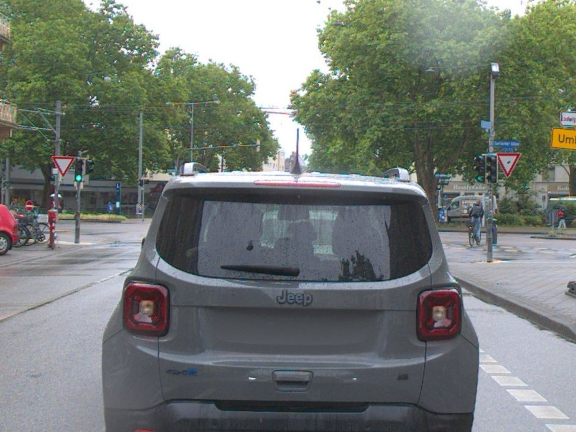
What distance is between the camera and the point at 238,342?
13.7 feet

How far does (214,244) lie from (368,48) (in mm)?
69652

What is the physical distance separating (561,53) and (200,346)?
72076 mm

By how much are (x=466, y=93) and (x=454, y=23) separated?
5025mm

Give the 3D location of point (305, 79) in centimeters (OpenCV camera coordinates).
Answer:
(142, -1013, 7717)

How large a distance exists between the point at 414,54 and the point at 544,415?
6523 centimetres

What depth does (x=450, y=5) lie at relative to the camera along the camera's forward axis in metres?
73.9

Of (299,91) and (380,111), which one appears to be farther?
(299,91)

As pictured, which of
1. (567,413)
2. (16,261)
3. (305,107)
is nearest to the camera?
(567,413)

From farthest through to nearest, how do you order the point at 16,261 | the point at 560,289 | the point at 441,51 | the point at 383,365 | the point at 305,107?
the point at 305,107 > the point at 441,51 > the point at 16,261 > the point at 560,289 > the point at 383,365

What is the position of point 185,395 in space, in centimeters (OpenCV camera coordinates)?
(-43, 73, 431)

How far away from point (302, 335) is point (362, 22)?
69.7m

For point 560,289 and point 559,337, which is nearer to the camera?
point 559,337

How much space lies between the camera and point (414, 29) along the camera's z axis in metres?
71.6

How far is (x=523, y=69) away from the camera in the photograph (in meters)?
69.7

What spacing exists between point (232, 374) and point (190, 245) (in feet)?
1.86

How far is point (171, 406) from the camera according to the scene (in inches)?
174

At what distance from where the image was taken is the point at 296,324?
4.36m

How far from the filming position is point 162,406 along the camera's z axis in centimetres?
429

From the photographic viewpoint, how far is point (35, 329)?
1273 cm

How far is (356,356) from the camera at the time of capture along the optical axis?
4.32 metres

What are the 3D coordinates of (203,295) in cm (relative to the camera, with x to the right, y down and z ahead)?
(-37, 33, 434)

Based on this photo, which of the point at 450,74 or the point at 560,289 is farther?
the point at 450,74
